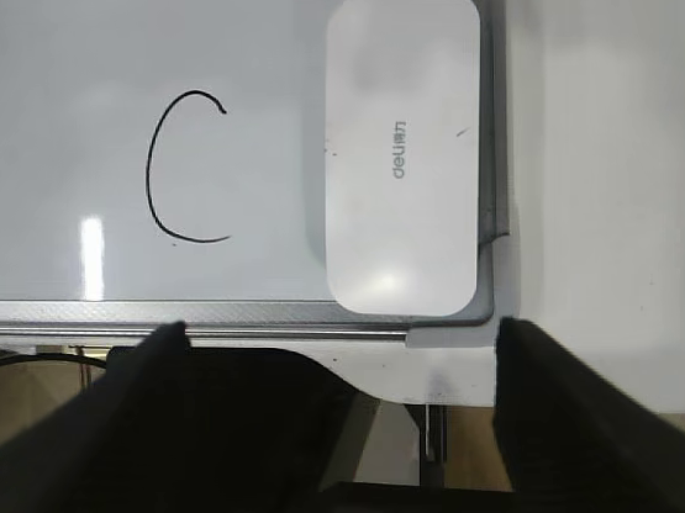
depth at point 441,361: 0.28 m
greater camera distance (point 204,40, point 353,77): point 204,40
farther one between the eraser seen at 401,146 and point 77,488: the eraser seen at 401,146
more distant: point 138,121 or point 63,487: point 138,121
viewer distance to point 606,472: 0.08 m
